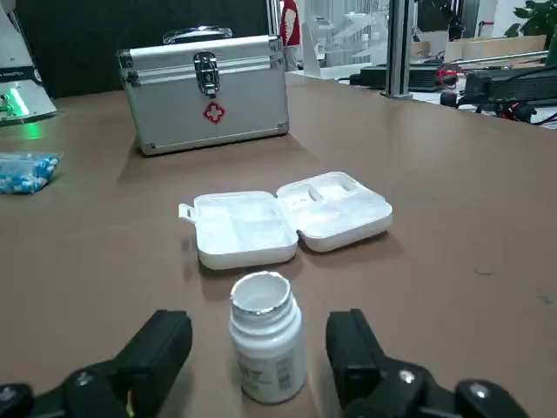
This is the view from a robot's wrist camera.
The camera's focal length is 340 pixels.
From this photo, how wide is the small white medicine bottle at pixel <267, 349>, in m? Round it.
I'd estimate 0.03m.
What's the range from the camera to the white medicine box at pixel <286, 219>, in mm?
Roughly 285mm.
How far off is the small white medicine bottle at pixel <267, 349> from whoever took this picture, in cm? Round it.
It's roughly 14cm from the lens.
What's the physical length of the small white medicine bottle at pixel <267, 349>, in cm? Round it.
Maybe 6cm.
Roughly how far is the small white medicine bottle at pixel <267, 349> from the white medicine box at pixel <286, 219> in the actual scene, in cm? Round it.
It's about 16cm.
